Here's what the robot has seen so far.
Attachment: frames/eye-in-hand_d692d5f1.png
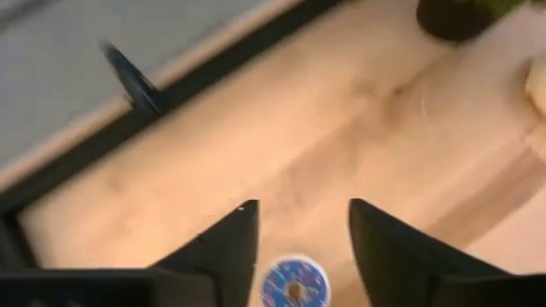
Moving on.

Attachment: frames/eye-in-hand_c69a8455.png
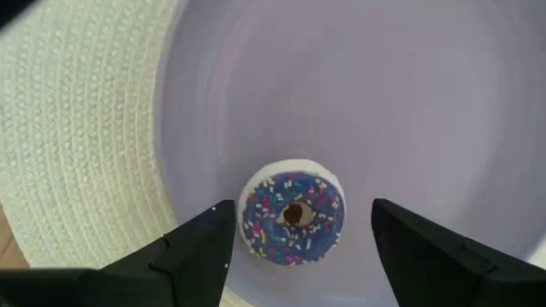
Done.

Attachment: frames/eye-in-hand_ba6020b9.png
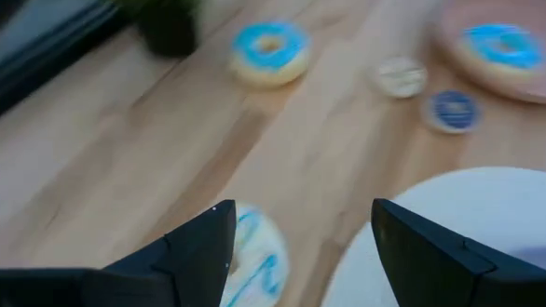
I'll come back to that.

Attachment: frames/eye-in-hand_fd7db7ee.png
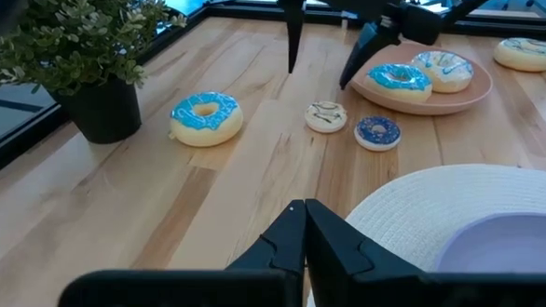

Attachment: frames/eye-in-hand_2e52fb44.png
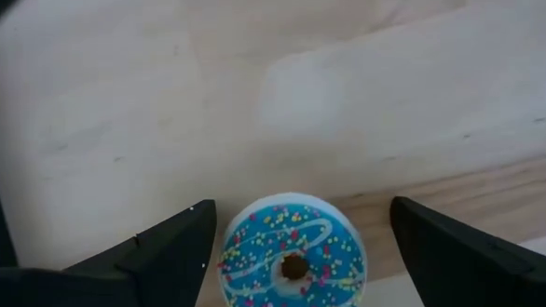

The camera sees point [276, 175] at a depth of 97 mm.
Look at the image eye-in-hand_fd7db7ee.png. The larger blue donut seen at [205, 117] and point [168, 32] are 338 mm apart.
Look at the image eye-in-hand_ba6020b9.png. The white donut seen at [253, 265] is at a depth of 188 mm.
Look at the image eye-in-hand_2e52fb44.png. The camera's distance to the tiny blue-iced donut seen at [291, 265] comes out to 84 mm.
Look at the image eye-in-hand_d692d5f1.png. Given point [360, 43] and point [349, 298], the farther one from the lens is point [360, 43].
